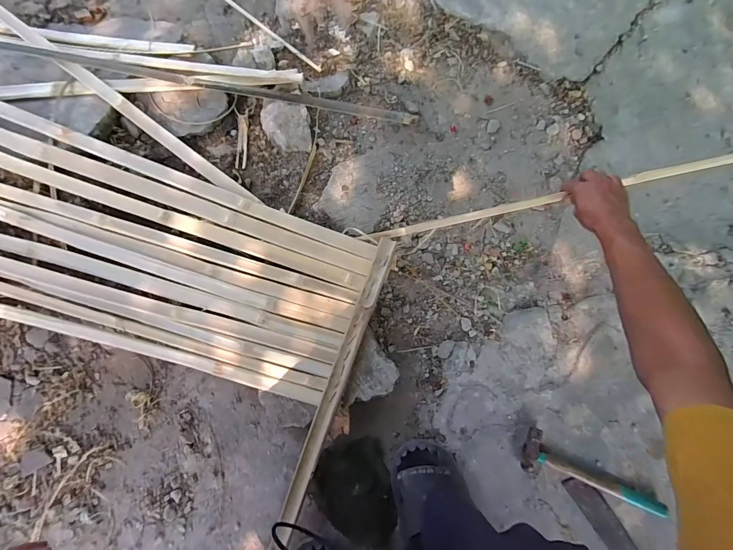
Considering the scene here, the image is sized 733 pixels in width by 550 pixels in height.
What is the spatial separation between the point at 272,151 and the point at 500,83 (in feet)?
1.938

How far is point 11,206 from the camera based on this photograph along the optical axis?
656mm

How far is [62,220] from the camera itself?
660 millimetres

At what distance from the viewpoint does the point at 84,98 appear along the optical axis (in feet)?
2.448

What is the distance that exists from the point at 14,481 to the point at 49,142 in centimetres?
66.7

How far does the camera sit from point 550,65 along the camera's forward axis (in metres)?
0.881

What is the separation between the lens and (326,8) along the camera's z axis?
90.6cm

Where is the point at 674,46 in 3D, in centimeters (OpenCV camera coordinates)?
(78.2, -58.1, 92.8)

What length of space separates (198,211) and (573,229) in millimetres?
804

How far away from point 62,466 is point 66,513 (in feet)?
0.285

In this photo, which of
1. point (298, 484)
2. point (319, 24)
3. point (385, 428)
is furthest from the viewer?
point (319, 24)

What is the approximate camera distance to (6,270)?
0.635 metres

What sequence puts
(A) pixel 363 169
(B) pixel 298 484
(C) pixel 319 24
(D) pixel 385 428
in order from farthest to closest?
(C) pixel 319 24
(A) pixel 363 169
(D) pixel 385 428
(B) pixel 298 484

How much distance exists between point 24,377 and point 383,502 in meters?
0.742

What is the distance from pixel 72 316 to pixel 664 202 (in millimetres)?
1286

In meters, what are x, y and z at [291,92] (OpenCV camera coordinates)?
(-0.170, -0.408, 0.784)

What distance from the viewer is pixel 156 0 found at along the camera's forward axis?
0.899 metres

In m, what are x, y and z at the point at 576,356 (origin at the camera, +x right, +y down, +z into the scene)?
(0.435, 0.169, 0.735)

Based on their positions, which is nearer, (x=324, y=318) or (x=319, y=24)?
(x=324, y=318)

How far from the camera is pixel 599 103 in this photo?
883 millimetres

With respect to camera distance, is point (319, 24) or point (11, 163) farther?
point (319, 24)

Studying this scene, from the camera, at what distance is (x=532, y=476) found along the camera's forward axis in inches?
27.14

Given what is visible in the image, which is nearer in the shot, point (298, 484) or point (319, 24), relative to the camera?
point (298, 484)
